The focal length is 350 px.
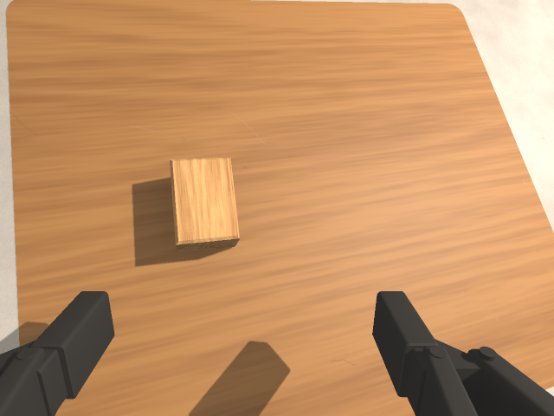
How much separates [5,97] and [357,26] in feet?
0.73

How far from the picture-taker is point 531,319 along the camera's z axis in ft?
0.71

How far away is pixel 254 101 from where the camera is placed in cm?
21.5

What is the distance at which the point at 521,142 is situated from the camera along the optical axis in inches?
10.13

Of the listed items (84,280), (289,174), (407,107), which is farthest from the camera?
(407,107)

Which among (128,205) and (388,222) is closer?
(128,205)

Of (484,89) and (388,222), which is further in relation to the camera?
(484,89)

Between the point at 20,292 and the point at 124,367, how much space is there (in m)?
0.06

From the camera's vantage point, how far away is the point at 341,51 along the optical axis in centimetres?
24.2

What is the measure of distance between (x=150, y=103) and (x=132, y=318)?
0.12 m

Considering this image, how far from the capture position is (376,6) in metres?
0.26

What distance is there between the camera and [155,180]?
18.8cm

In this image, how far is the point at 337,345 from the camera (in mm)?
185

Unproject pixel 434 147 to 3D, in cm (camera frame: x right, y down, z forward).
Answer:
(10.5, -4.0, 23.7)

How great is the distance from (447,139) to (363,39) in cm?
9.2

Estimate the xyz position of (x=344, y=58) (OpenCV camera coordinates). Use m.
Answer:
(0.046, -0.102, 0.241)

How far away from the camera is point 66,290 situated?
16.3 centimetres
